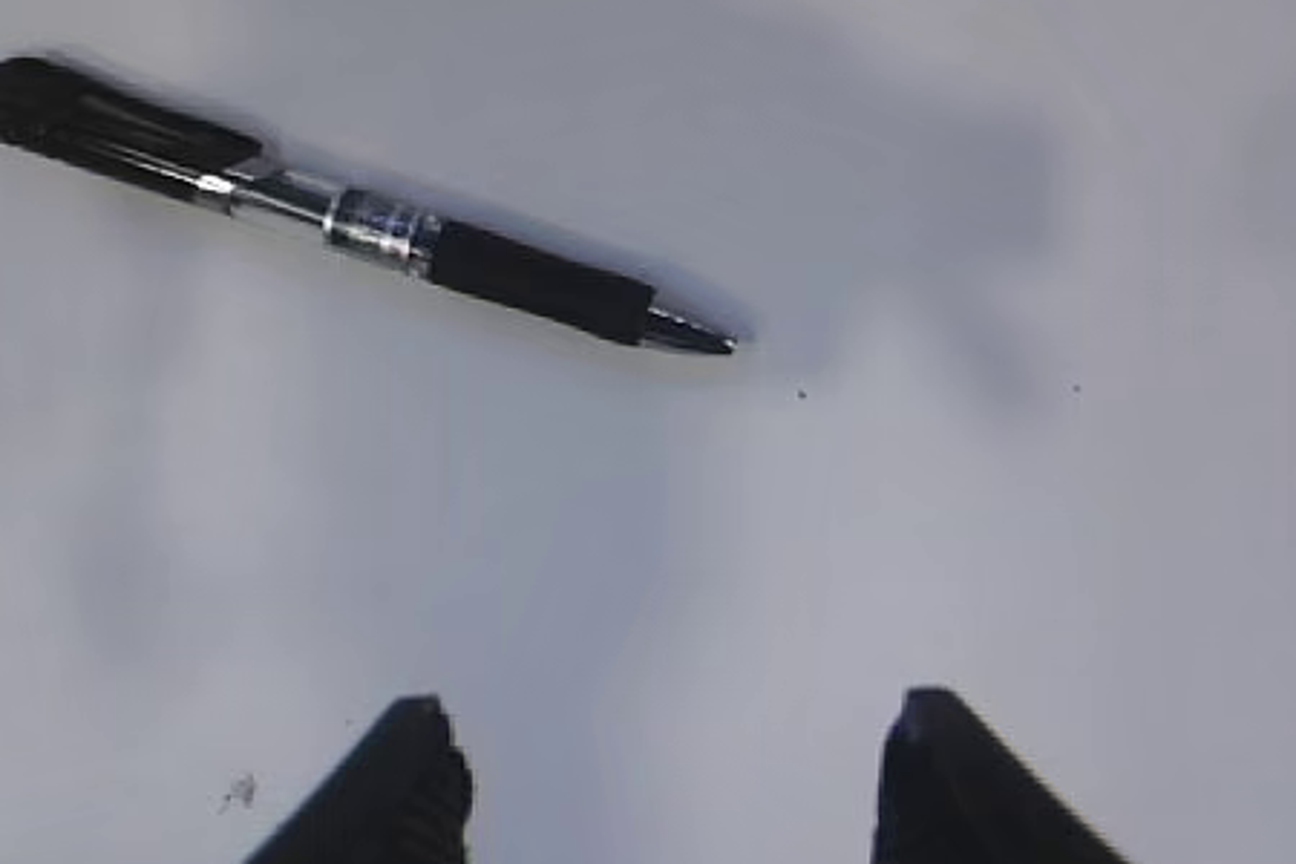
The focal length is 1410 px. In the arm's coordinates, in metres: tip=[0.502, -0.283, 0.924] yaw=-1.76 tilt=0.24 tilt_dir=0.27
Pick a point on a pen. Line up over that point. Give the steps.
Pen: at (56, 110)
Going straight down, the gripper lands at: (726, 426)
Gap right in the picture ≈ -0.116 m
Gap up in the picture ≈ 0.054 m
Picture right, in the arm's axes = (cos(yaw), sin(yaw)) = (cos(-1.76), sin(-1.76)) = (-0.188, -0.982)
Picture up, in the arm's axes = (-sin(yaw), cos(yaw)) = (0.982, -0.188)
Move = gap right × picture right + gap up × picture up = -0.116 × (-0.188, -0.982) + 0.054 × (0.982, -0.188) = (0.075, 0.104) m
Goal = tip + move = (0.502, -0.283) + (0.075, 0.104) = (0.577, -0.179) m
Length of the move = √(0.075² + 0.104²) = 0.128 m
Lined up to begin with (within 0.02 m)? 0.128 ≥ 0.02, so no
